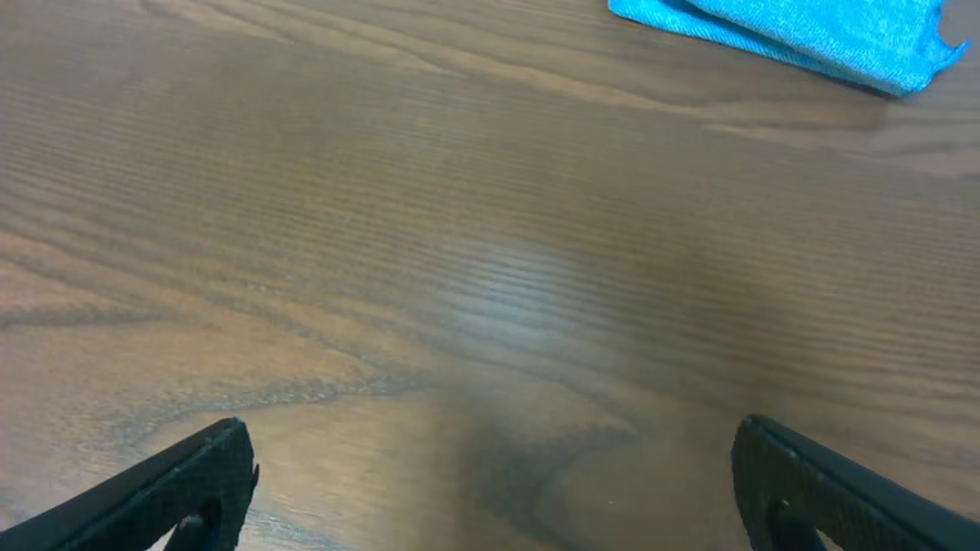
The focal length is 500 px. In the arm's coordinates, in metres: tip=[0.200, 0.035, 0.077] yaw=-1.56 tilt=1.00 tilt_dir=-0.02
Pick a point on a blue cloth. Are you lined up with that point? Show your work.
Blue cloth: pixel (865, 40)
Where the gripper would land if it went straight down: (471, 515)
Gap right in the image ≈ 0.225 m
Gap up in the image ≈ 0.251 m
Image right, in the arm's axes = (cos(yaw), sin(yaw)) = (cos(-1.56), sin(-1.56)) = (0.011, -1.000)
Image up, in the arm's axes = (-sin(yaw), cos(yaw)) = (1.000, 0.011)
Move = gap right × image right + gap up × image up = 0.225 × (0.011, -1.000) + 0.251 × (1.000, 0.011) = (0.253, -0.222) m
New position = tip + move = (0.200, 0.035) + (0.253, -0.222) = (0.453, -0.187) m
Length of the move = √(0.253² + (-0.222)²) = 0.337 m
Lined up (within 0.02 m)? 0.337 ≥ 0.02, so no
